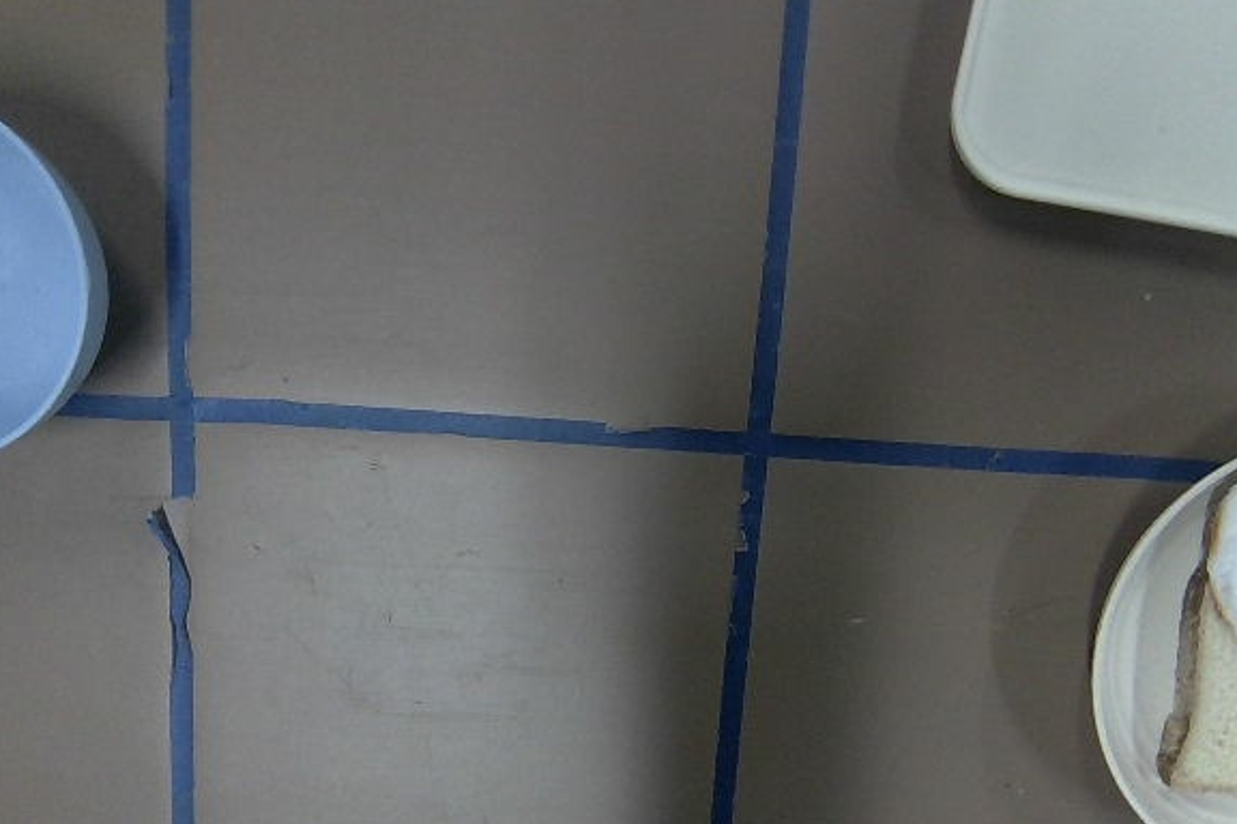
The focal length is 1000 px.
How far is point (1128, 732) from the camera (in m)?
0.43
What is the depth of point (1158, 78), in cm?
39.2
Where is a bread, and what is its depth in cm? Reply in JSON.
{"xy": [1227, 732], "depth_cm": 42.2}
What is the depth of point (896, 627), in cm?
43.2
